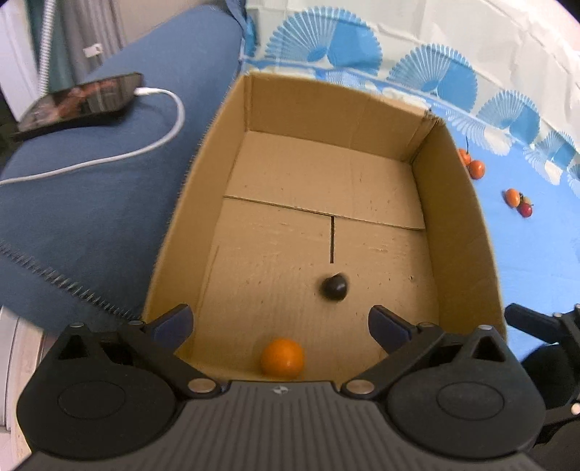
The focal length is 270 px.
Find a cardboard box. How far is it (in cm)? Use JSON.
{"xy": [309, 182], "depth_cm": 34.5}
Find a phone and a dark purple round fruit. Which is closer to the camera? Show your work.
Phone: at (93, 103), depth: about 18.7 cm
Dark purple round fruit: at (335, 287), depth: about 26.4 cm
Compare the depths: 18.7 < 26.4
Closer: phone
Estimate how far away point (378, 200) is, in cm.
34.3
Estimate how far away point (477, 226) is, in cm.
22.6
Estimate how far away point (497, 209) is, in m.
0.407
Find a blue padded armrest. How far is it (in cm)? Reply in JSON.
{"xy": [91, 228], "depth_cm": 16.9}
